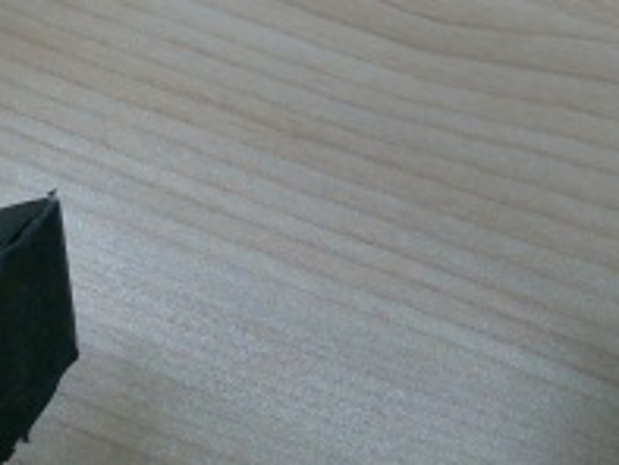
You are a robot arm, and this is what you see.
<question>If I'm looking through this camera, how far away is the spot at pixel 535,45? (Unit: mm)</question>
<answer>146 mm</answer>
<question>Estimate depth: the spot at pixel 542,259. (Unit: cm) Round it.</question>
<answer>13 cm</answer>
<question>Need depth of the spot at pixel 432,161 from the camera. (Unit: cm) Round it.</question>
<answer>13 cm</answer>
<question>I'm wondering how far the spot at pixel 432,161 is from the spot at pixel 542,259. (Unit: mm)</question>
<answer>28 mm</answer>
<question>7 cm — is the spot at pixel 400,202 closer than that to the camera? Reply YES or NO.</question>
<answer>NO</answer>
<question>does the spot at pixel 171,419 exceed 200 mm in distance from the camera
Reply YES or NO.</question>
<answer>NO</answer>
